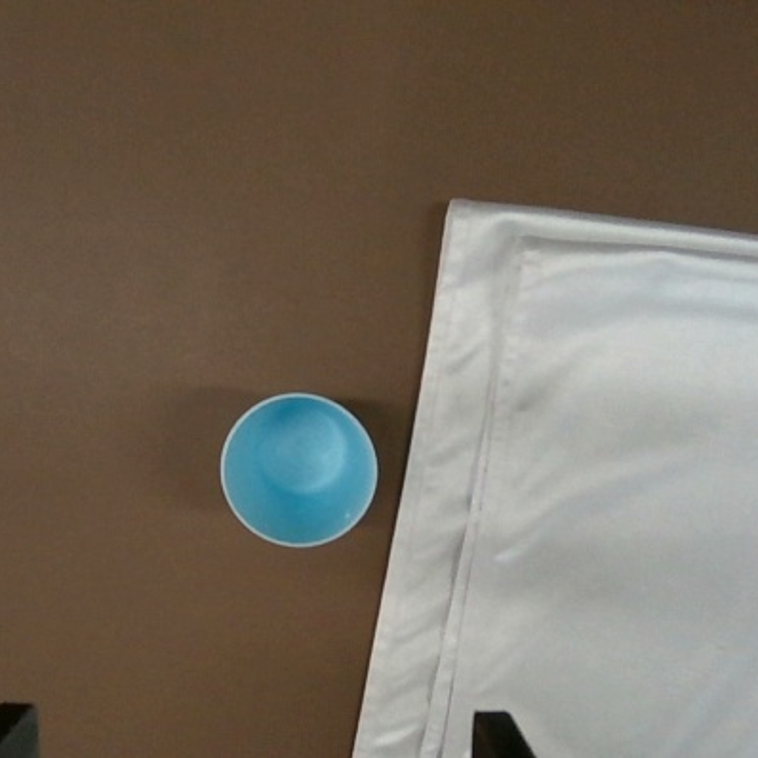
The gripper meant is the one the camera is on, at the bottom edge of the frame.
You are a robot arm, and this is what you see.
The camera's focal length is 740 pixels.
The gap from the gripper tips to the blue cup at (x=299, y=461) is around 28.5 centimeters.
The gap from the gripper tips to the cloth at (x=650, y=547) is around 35.7 centimeters.
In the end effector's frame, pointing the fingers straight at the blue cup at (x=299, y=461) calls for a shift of 0.8 centimeters right and 4.0 centimeters up.
